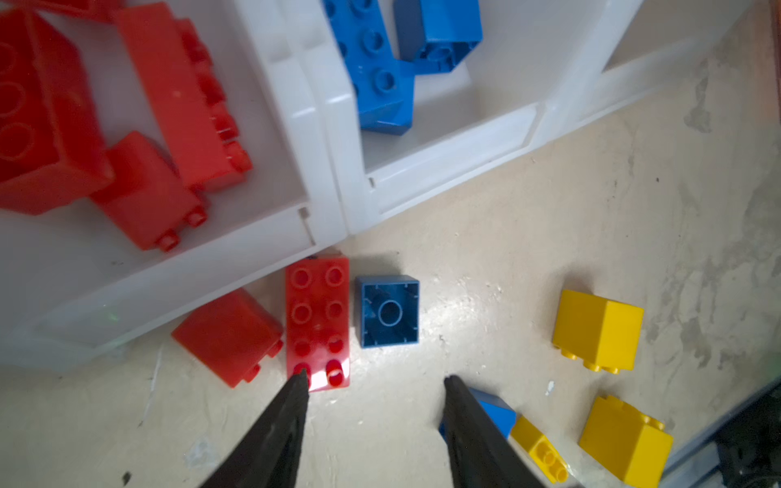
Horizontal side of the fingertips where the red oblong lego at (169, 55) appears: left
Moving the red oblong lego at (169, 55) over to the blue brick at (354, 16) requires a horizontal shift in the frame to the right.
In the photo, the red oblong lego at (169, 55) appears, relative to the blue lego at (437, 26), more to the left.
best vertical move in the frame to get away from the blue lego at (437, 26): down
